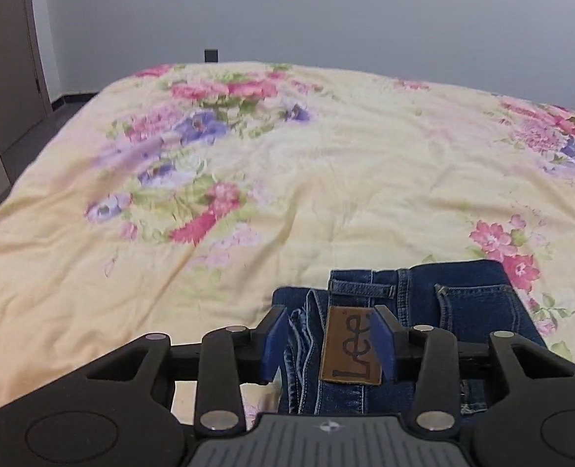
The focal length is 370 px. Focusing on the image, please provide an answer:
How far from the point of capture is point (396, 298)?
329mm

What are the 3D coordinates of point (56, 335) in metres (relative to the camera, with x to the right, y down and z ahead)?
(-0.243, 0.105, 0.317)

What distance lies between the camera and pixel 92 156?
0.54 m

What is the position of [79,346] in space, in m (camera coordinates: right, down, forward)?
(-0.213, 0.113, 0.316)

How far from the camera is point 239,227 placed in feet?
1.42

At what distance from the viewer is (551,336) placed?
0.33 meters

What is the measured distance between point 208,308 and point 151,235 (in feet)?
0.46

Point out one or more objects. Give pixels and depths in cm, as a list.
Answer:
- floral quilt (326, 192): 49.2 cm
- folded Lee jeans (454, 316): 31.9 cm

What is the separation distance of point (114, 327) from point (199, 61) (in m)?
2.09

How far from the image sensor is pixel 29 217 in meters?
0.43

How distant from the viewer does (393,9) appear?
5.332 ft

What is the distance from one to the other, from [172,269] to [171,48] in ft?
6.88

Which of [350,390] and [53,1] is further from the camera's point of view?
[53,1]

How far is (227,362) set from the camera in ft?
0.28

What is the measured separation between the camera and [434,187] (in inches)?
20.21

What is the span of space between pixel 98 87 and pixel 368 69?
6.212 feet

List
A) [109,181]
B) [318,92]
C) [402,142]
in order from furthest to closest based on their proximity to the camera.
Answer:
[318,92] > [402,142] > [109,181]

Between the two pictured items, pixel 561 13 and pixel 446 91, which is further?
pixel 561 13
